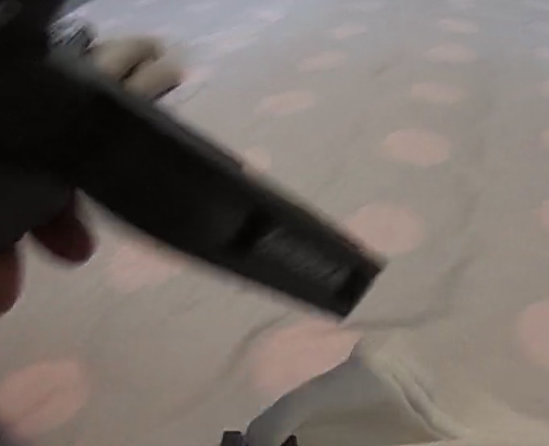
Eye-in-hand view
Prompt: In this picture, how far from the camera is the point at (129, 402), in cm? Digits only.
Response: 34.9

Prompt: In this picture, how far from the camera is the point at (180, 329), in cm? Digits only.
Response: 39.4

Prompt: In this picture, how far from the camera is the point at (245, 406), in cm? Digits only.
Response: 33.8

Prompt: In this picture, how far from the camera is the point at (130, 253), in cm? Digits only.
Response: 46.9

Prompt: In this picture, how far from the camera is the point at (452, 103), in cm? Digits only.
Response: 64.9

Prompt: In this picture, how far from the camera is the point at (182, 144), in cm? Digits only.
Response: 12.6

